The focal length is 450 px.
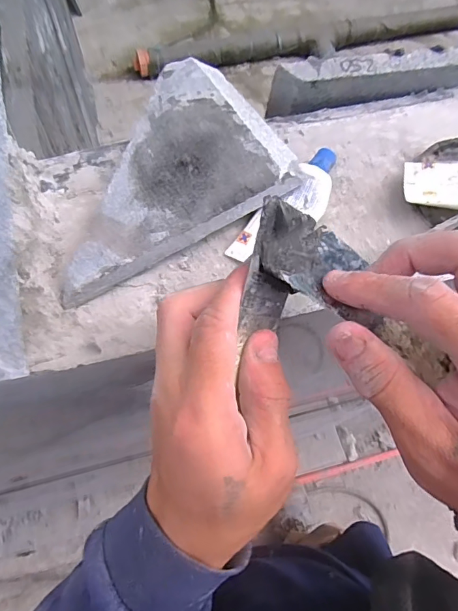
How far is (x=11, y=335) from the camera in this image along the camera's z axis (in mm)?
251

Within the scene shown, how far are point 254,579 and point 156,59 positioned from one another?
1.835 meters

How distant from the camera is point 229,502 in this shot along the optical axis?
7.46 inches

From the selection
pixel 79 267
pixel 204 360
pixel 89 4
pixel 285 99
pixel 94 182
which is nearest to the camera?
pixel 204 360

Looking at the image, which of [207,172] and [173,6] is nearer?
[207,172]

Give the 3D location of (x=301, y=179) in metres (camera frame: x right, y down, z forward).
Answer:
(0.052, -0.091, 0.327)

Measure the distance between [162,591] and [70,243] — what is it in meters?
0.228

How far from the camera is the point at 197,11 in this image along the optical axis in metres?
1.936

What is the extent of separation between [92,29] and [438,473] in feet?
7.034

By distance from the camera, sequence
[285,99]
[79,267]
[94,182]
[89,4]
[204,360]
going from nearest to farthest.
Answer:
[204,360]
[79,267]
[94,182]
[285,99]
[89,4]

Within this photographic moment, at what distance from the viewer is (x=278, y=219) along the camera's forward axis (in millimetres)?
200

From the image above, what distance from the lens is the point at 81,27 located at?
1.828 metres

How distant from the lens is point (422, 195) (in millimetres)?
329

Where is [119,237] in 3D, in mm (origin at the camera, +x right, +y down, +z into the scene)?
(-74, -46, 306)

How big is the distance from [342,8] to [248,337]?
227.9 centimetres

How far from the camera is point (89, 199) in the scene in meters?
0.344

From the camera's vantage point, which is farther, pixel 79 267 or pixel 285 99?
pixel 285 99

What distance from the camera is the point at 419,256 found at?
195mm

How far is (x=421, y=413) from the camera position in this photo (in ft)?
0.581

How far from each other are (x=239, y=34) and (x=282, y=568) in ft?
6.528

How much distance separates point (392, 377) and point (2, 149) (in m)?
0.277

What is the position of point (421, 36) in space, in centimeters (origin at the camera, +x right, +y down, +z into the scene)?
(85.1, -118.8, 200.7)

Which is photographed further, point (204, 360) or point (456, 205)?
point (456, 205)
